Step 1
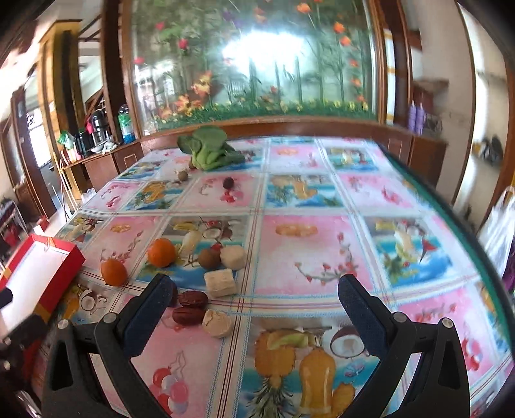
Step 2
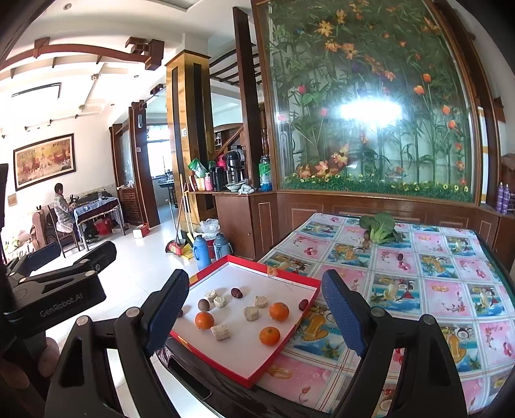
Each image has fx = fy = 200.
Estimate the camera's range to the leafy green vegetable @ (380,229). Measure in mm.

Roughly 525 millimeters.

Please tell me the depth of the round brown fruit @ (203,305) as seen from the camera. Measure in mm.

Roughly 328 millimeters.

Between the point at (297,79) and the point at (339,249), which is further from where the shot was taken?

The point at (297,79).

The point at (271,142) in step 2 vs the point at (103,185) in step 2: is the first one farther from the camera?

No.

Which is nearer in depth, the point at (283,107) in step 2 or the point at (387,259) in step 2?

The point at (387,259) in step 2.

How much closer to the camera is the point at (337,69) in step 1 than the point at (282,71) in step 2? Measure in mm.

388 millimeters.

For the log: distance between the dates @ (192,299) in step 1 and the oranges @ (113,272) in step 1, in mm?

Roughly 101 millimeters.

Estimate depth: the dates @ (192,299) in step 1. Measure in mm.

Roughly 157 millimeters.

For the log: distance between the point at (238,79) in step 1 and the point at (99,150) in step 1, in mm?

Roughly 1132 millimeters.

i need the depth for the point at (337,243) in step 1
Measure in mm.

Roughly 217 millimeters.

